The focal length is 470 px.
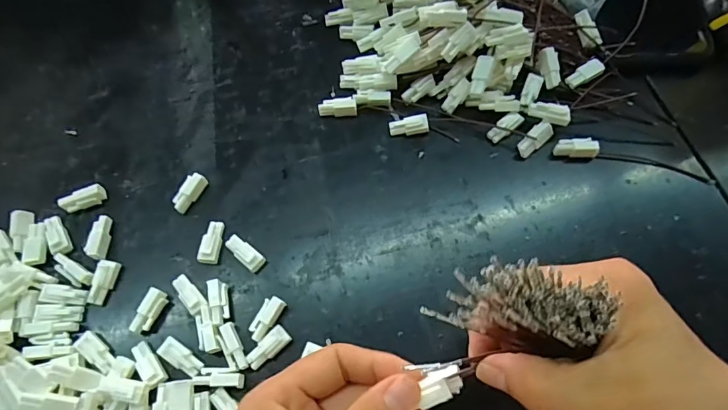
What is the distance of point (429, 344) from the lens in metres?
0.254

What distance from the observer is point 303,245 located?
0.278 m

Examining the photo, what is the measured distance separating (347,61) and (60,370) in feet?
0.803

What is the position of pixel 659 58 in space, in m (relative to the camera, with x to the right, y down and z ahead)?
(0.199, -0.099, 0.315)

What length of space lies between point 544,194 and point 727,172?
114 millimetres

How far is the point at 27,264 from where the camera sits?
270mm

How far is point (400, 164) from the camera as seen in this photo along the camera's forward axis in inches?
11.79

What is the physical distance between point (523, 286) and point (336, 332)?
0.384ft

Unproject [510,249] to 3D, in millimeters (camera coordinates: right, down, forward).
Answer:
(86, 26, 275)

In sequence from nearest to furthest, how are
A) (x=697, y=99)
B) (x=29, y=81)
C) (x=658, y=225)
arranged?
(x=658, y=225), (x=697, y=99), (x=29, y=81)

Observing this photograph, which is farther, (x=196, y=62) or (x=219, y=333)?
(x=196, y=62)

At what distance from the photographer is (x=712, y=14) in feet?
1.026

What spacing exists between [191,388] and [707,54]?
383 millimetres

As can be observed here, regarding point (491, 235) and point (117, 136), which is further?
point (117, 136)

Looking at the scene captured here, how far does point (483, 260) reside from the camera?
27.2 cm

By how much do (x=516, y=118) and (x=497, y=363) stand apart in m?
0.166

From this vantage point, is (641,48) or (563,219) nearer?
(563,219)

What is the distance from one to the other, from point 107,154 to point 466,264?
0.244 meters

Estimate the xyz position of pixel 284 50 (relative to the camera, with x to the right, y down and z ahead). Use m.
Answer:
(-0.058, -0.113, 0.341)

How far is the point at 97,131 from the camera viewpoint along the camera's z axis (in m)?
0.319

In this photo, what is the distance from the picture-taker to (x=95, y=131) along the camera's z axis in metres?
0.319

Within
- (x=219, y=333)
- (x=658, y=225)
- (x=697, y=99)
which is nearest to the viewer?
(x=219, y=333)

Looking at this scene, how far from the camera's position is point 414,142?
306mm
